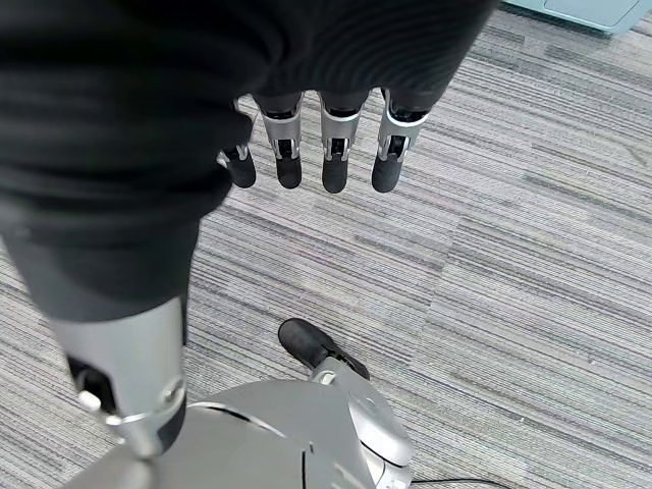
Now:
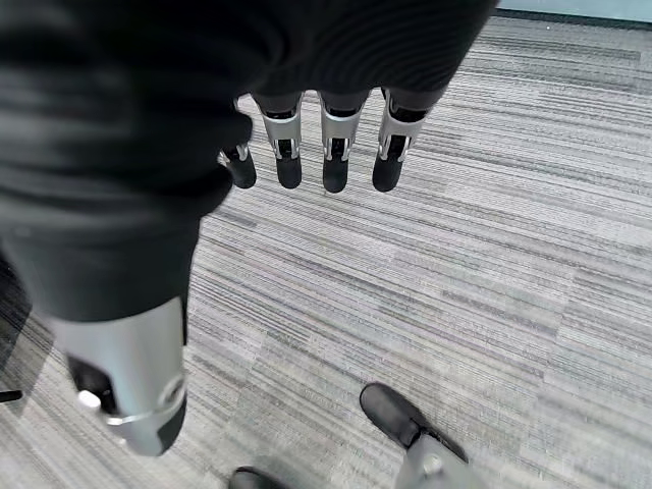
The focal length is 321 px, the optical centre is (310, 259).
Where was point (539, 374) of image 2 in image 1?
[427, 303]
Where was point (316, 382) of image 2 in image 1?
[235, 323]
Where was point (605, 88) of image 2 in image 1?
[494, 61]
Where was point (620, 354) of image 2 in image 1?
[487, 284]
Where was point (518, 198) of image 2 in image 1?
[419, 153]
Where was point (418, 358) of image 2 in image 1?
[331, 294]
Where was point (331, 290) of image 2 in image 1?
[251, 235]
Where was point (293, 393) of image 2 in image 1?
[211, 335]
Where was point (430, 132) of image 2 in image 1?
hidden
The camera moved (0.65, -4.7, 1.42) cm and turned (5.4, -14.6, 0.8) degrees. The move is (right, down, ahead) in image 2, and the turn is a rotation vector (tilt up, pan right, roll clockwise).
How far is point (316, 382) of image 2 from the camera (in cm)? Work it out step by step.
In image 1: (235, 323)
Lens distortion: small
With the camera's turn undone = (235, 323) rotated by (-5.4, 14.6, -0.8) degrees = (319, 354)
Parallax in y = 354 - 382 = -28 px
Pixels from centre = 354 - 259 = 95 px
Depth = (focal length · move down - pixels from centre · move ahead) / parallax = (321 · (-4.7) - 95 · 1.42) / (-28) = (-1508.7 - 134.9) / (-28) = -1643.6 / (-28) = 58.7 cm
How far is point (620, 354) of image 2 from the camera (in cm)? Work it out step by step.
In image 1: (487, 284)
Lens distortion: small
With the camera's turn undone = (487, 284) rotated by (-5.4, 14.6, -0.8) degrees = (619, 320)
Parallax in y = 320 - 354 = -34 px
Pixels from centre = 320 - 259 = 61 px
Depth = (focal length · move down - pixels from centre · move ahead) / parallax = (321 · (-4.7) - 61 · 1.42) / (-34) = (-1508.7 - 86.62) / (-34) = -1595.32 / (-34) = 46.9 cm
